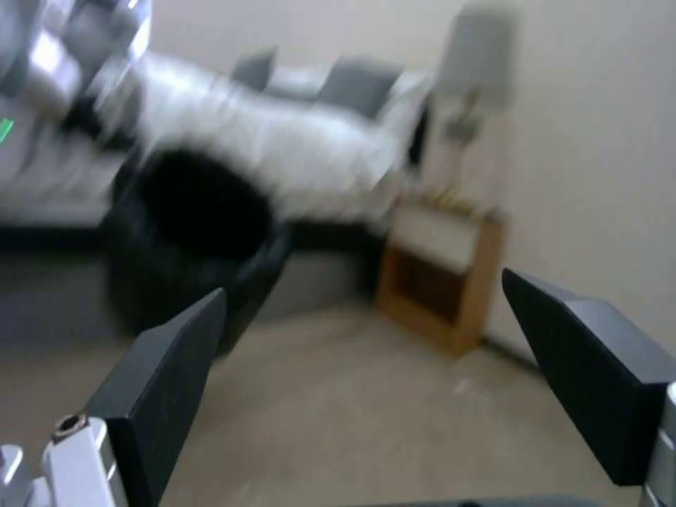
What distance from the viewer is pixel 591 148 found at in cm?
118.4

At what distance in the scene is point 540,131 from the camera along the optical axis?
128.3 centimetres

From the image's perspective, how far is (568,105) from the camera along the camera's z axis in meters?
1.211

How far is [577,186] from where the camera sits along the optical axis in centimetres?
123.0

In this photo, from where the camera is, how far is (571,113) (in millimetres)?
1209

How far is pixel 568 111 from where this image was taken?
121.4 cm

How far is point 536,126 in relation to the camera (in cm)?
128.9
